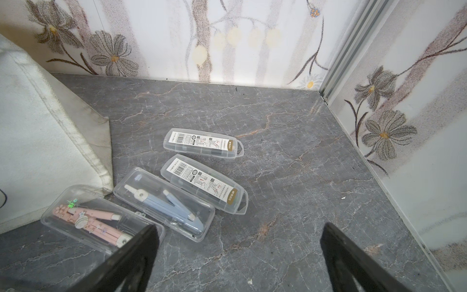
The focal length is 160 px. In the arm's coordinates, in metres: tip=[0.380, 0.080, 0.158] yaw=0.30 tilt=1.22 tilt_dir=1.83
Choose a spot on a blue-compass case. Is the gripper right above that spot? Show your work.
Blue-compass case: at (164, 203)
Spot straight below the gripper: (224, 274)
Gap right in the image ~ -0.091 m
Gap up in the image ~ 0.072 m
Image right, in the arm's axes = (cos(yaw), sin(yaw)) = (cos(0.30), sin(0.30)) = (0.955, 0.296)
Image up, in the arm's axes = (-sin(yaw), cos(yaw)) = (-0.296, 0.955)
Move = gap right * image right + gap up * image up = -0.091 * (0.955, 0.296) + 0.072 * (-0.296, 0.955) = (-0.108, 0.042) m
Goal = tip + move = (0.380, 0.080) + (-0.108, 0.042) = (0.272, 0.122) m
Distance to move = sqrt((-0.108)**2 + 0.042**2) = 0.116 m
Lined up (within 0.02 m)? 0.116 >= 0.02, so no
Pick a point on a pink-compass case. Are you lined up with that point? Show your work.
Pink-compass case: at (101, 222)
Spot straight below the gripper: (224, 274)
Gap right in the image ~ -0.157 m
Gap up in the image ~ 0.042 m
Image right, in the arm's axes = (cos(yaw), sin(yaw)) = (cos(0.30), sin(0.30)) = (0.955, 0.296)
Image up, in the arm's axes = (-sin(yaw), cos(yaw)) = (-0.296, 0.955)
Move = gap right * image right + gap up * image up = -0.157 * (0.955, 0.296) + 0.042 * (-0.296, 0.955) = (-0.162, -0.006) m
Goal = tip + move = (0.380, 0.080) + (-0.162, -0.006) = (0.218, 0.074) m
Distance to move = sqrt((-0.162)**2 + (-0.006)**2) = 0.162 m
Lined up (within 0.02 m)? 0.162 >= 0.02, so no
